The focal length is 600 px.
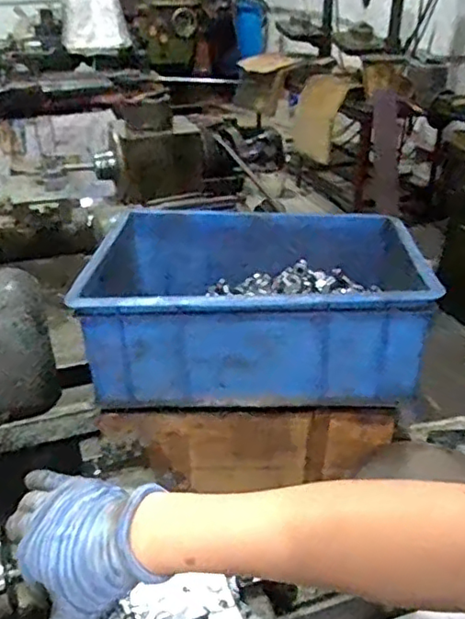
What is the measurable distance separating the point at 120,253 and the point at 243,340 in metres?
0.297

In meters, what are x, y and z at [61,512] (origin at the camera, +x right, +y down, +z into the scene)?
(-0.115, 0.137, 0.399)

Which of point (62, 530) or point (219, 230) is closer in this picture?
point (62, 530)

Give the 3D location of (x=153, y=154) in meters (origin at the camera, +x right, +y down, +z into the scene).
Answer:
(-0.168, -0.330, 1.336)

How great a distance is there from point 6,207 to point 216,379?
2.804ft

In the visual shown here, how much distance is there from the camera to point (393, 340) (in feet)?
2.096

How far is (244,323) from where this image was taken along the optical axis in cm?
64.3

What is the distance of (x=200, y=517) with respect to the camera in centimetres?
35.4

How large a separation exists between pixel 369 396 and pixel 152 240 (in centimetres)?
39.4

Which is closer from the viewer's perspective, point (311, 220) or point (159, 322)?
point (159, 322)

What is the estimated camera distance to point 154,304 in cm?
63.5

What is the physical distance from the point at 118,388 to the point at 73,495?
271 millimetres

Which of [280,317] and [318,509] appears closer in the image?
[318,509]

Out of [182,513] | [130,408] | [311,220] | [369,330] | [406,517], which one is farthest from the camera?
[311,220]

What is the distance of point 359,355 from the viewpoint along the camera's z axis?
25.65 inches

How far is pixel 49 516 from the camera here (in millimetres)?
399

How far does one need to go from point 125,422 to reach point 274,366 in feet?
0.626

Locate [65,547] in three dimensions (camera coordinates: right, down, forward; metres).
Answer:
(-0.107, 0.153, 0.379)

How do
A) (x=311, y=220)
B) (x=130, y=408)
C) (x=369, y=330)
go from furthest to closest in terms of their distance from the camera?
(x=311, y=220), (x=130, y=408), (x=369, y=330)

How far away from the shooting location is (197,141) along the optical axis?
1.370m

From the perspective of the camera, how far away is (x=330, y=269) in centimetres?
90.4

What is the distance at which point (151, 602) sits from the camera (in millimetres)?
452

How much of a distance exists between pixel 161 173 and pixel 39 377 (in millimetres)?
737
